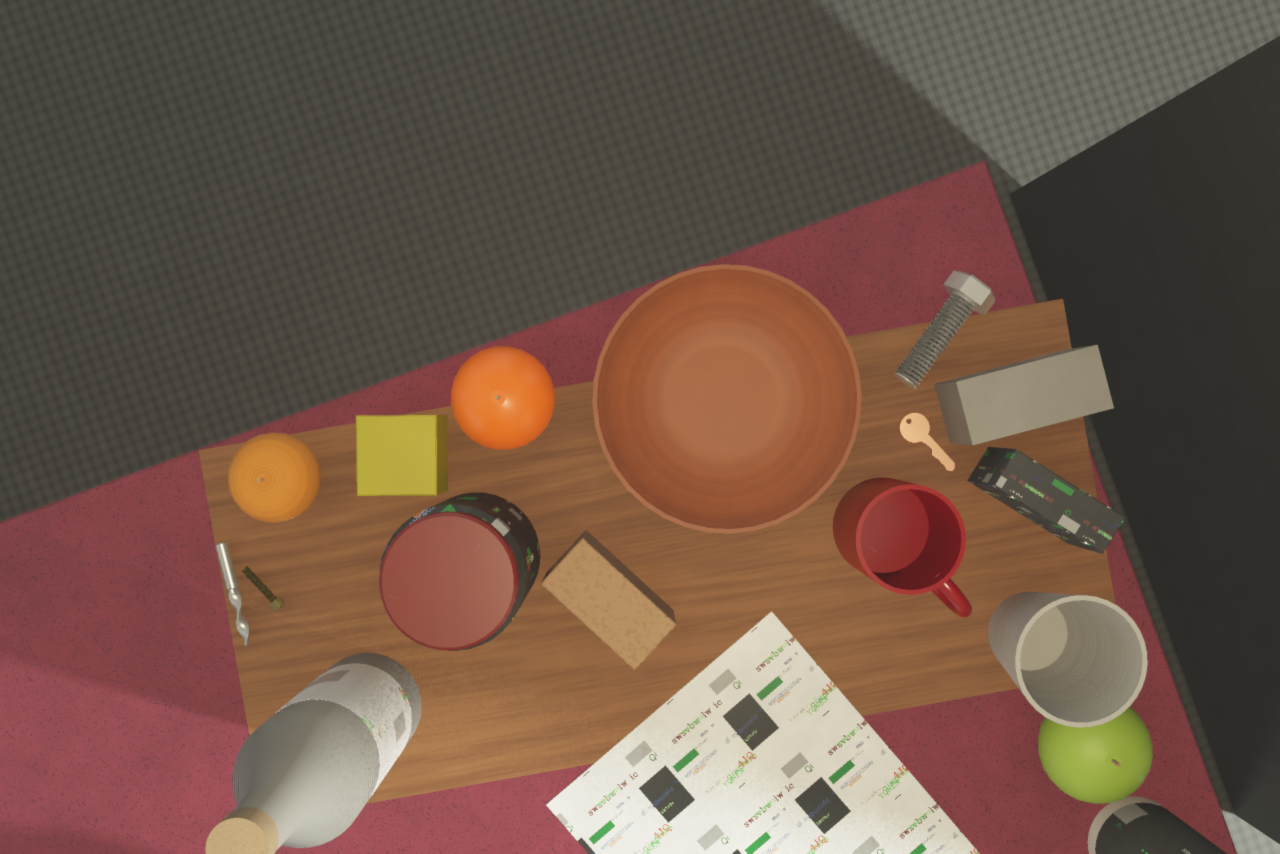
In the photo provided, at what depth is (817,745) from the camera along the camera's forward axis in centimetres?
91.4

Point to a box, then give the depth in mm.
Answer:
(610, 599), 848 mm

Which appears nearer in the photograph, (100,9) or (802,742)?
(802,742)

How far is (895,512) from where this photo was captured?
90.9 centimetres

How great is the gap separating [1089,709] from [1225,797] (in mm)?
890

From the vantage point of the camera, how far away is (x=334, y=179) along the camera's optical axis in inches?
61.01

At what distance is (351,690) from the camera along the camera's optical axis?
798 millimetres

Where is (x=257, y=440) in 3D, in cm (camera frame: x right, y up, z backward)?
(-25.7, -0.9, -86.7)

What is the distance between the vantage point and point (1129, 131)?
1.18m

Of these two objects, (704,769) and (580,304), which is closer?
(704,769)

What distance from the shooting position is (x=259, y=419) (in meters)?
1.55

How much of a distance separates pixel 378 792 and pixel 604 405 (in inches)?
12.54

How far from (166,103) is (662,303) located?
933 millimetres

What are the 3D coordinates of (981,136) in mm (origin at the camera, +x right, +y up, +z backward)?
(411, 350, -1554)

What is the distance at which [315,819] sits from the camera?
68.7 cm

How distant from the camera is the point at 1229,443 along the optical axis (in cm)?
121.4

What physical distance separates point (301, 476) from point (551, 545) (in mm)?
178

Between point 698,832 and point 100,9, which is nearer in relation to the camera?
point 698,832
